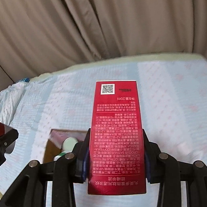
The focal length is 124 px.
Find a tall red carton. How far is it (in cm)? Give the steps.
Pixel: (116, 136)
Edge pixels: (90, 138), (142, 137)
Size in the image = √((142 − 90)² + (138 − 137)²) = 52 px
Actual size ≈ 4.0 cm
Distance = focal length × actual size ÷ size in the image = 124 × 4.0 ÷ 52 = 9.5 cm
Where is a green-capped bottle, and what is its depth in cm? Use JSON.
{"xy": [70, 143], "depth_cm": 46.5}
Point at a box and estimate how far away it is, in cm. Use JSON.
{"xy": [50, 147], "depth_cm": 43.9}
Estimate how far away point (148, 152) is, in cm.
8.0
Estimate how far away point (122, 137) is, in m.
0.090
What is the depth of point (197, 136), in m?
0.392
